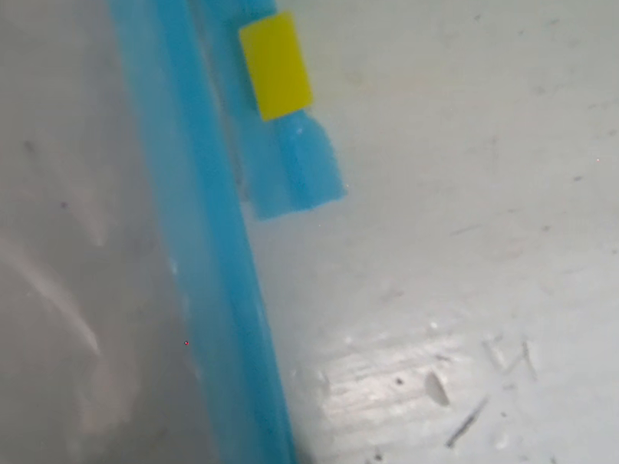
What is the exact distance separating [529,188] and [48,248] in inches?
3.22

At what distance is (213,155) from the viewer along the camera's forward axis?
8.4cm

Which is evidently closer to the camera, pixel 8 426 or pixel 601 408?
pixel 8 426

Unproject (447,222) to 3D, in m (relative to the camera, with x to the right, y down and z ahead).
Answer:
(0.022, -0.002, 0.096)

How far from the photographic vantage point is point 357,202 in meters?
0.092

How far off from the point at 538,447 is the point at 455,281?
0.034m

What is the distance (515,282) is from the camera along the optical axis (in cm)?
10.0

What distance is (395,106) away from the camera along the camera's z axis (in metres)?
0.090

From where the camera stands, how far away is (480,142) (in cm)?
9.5

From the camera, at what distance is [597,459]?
0.110 m

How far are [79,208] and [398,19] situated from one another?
0.195 ft

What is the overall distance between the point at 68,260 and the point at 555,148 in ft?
0.274

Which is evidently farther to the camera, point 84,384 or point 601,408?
point 601,408

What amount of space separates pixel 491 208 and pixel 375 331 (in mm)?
28

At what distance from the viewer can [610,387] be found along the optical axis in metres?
0.108

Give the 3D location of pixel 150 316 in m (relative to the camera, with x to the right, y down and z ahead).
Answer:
(-0.028, 0.014, 0.086)

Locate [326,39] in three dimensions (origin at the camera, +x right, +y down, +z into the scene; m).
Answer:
(0.002, -0.029, 0.086)

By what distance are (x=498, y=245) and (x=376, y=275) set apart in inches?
0.83

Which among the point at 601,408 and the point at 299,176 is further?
the point at 601,408

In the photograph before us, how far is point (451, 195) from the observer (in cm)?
9.5

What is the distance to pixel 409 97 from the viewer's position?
9.1 cm
